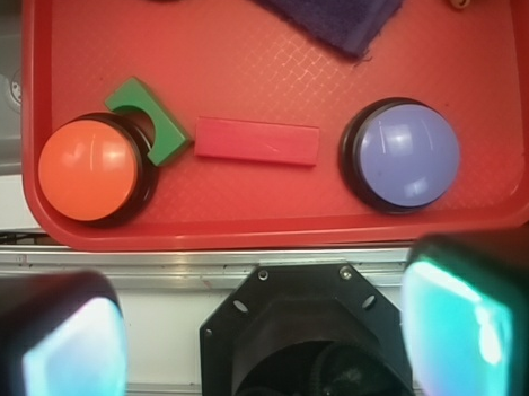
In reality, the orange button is 7 cm wide.
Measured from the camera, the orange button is 25 cm away.
